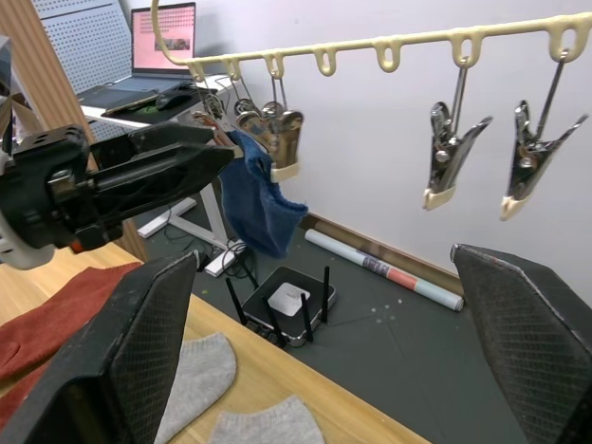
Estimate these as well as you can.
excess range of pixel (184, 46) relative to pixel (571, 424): 110.9 centimeters.
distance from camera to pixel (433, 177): 19.1 centimeters.
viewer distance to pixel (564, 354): 6.4 centimeters.
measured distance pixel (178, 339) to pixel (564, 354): 8.0 centimeters.
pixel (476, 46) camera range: 15.6 centimeters.
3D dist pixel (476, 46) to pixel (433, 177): 6.3 centimeters.
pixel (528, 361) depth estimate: 7.3 centimeters.
